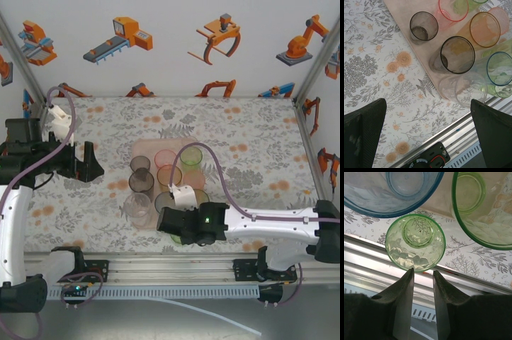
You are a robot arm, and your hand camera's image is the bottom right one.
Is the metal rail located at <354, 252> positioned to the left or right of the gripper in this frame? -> left
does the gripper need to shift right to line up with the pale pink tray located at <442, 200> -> Yes
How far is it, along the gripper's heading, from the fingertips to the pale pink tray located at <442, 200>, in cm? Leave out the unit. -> 12.4
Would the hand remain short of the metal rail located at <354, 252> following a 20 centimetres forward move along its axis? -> No
